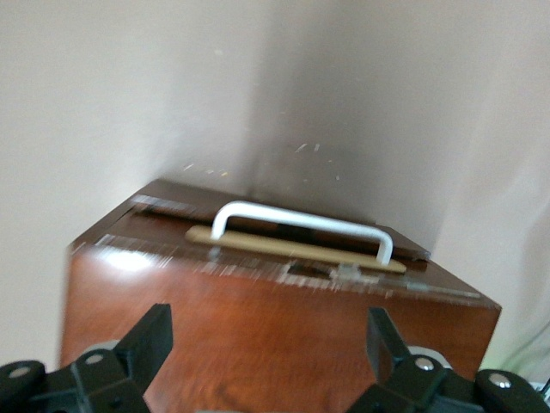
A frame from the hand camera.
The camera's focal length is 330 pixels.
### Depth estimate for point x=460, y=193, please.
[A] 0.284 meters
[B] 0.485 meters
[B]

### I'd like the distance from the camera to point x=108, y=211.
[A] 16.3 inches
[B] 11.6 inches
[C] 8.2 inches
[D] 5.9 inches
[A]

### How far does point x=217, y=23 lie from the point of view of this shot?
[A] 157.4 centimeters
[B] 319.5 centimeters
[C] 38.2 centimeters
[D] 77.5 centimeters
[C]

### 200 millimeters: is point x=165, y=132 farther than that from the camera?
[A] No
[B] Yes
[B]

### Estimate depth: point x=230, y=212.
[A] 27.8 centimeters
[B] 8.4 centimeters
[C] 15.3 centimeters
[A]

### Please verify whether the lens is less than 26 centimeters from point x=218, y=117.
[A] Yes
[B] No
[B]

